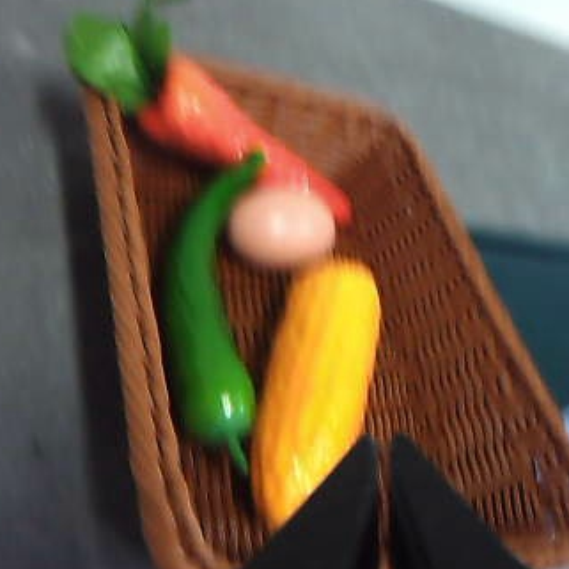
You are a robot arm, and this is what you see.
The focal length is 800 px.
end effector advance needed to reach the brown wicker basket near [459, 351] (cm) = 26.2
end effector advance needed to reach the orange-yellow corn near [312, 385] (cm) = 18.6
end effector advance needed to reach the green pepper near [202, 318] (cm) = 20.3
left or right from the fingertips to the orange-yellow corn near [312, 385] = left
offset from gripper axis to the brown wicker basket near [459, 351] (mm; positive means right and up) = [38, -114]
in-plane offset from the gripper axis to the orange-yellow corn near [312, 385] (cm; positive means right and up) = [-3.0, -9.2]
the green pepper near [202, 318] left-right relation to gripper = left
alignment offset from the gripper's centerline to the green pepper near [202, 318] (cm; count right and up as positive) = [-7.7, -6.9]
